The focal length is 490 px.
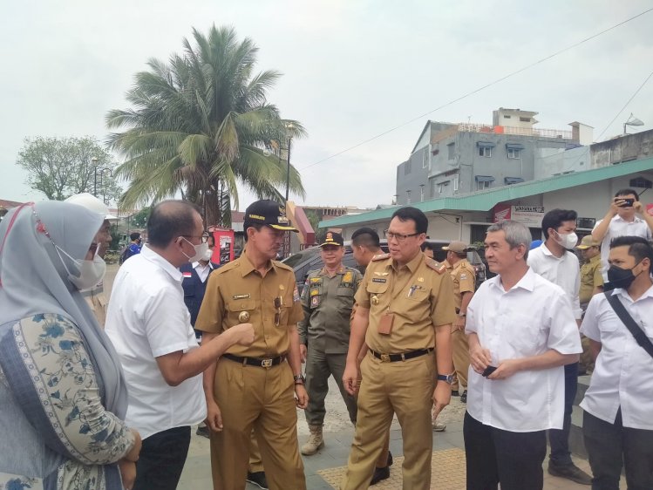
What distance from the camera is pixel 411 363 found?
3044 mm

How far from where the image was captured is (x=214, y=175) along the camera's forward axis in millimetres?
16457

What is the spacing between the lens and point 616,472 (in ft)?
8.98

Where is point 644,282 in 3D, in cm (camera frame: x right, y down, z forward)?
(181, 21, 279)

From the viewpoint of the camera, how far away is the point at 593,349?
313cm

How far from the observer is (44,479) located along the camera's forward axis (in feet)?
4.72

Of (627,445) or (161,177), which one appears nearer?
(627,445)

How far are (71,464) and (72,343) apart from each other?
0.38 meters

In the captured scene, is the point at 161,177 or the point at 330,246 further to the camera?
the point at 161,177

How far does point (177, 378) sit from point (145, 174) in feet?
51.1

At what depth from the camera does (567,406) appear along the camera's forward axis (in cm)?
395

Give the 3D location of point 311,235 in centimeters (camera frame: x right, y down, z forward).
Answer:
(-48, -29, 1581)

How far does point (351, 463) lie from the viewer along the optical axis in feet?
10.5

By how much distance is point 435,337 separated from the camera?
3138 mm

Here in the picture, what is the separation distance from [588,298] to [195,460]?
4.48 meters

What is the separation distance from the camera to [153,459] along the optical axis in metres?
2.23

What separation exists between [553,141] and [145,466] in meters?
39.1

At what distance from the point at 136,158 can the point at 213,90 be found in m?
3.53

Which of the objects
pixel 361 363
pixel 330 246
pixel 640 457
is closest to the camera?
pixel 640 457

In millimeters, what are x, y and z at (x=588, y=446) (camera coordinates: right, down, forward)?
(1549, 1192, 2895)

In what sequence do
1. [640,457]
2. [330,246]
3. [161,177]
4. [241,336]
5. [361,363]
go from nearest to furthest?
[241,336]
[640,457]
[361,363]
[330,246]
[161,177]

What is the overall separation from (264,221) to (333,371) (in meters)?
1.92
